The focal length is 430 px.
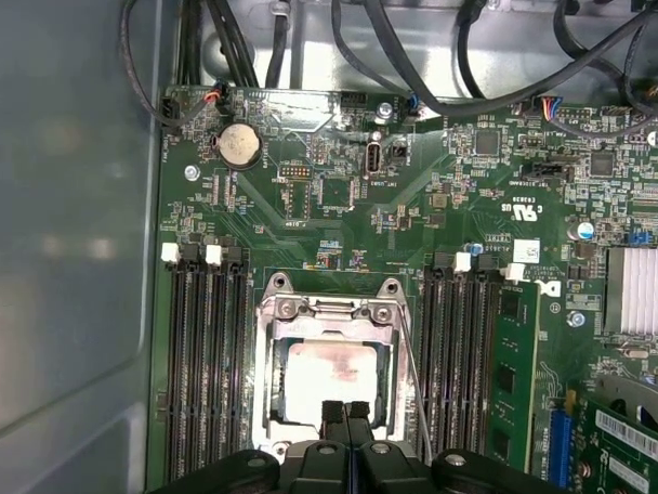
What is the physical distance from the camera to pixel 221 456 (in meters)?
0.209

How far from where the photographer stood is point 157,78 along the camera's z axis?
0.208 m

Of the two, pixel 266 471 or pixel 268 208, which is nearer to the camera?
pixel 266 471

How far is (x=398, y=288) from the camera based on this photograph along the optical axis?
0.212 meters

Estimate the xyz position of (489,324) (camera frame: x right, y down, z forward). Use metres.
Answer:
(0.078, 0.037, 0.208)

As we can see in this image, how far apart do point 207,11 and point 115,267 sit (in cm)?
14.6

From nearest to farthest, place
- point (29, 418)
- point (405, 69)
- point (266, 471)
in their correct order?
point (266, 471)
point (29, 418)
point (405, 69)

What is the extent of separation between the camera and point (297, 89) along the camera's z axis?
214 millimetres

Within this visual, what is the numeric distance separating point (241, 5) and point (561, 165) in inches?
7.31

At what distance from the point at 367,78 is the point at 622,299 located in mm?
167

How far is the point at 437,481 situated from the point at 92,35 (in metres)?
0.181

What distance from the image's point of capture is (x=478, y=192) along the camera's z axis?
21.5 centimetres

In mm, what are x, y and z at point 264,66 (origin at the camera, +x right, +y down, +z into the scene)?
(-34, -96, 230)

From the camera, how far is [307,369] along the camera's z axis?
0.204 m

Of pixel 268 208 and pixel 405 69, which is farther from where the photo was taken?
pixel 268 208

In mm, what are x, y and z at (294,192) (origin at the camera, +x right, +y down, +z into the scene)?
(-17, -27, 213)

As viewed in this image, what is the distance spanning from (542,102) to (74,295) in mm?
212

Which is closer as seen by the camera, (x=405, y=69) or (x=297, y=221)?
(x=405, y=69)

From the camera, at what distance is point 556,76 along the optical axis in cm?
20.3

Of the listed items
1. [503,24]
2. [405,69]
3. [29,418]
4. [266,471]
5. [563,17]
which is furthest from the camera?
[503,24]

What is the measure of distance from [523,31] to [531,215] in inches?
3.92

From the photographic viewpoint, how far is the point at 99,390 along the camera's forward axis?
16.8 centimetres

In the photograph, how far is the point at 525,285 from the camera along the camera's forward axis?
0.187 metres
